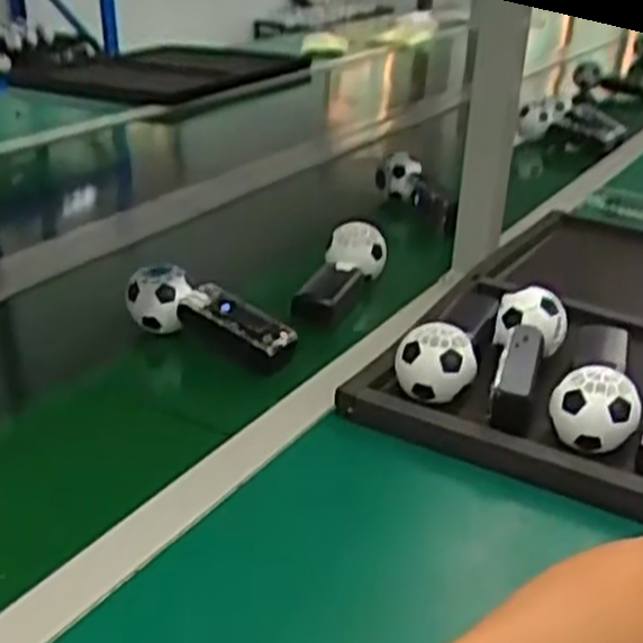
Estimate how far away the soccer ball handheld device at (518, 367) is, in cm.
70.3
